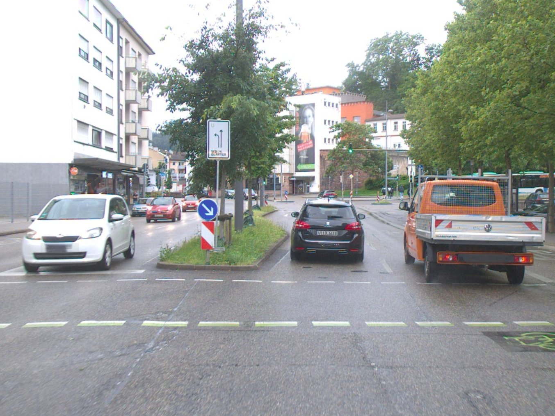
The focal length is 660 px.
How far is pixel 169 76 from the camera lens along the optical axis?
15.6m

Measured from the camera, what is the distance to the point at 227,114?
1424 centimetres

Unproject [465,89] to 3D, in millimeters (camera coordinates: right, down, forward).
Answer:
(8760, -5293, 30350)

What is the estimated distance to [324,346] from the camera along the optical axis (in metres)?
7.05

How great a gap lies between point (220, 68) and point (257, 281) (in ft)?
20.6

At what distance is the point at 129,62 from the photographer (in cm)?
6194

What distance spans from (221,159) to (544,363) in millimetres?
9568

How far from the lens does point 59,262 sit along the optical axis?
13.8 metres

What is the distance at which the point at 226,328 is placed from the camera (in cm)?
787

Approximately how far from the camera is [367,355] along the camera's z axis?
22.0 feet

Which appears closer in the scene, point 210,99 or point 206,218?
point 206,218

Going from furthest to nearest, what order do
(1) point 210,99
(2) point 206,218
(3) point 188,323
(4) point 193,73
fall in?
(1) point 210,99, (4) point 193,73, (2) point 206,218, (3) point 188,323

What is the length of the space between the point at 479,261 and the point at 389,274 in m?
2.98

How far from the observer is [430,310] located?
30.4ft

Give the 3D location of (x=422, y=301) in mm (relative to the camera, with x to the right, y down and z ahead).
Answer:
(2207, 1357, 9977)

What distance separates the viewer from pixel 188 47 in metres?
15.9

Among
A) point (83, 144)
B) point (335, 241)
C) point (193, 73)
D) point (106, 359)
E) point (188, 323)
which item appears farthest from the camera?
point (83, 144)

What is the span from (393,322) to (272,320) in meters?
1.56

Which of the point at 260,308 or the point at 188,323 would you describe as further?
the point at 260,308

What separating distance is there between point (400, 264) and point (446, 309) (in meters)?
6.21

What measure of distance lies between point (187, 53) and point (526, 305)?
1032cm

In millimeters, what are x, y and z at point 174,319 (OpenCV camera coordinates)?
(-1299, 1343, 8518)

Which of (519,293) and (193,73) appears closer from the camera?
(519,293)
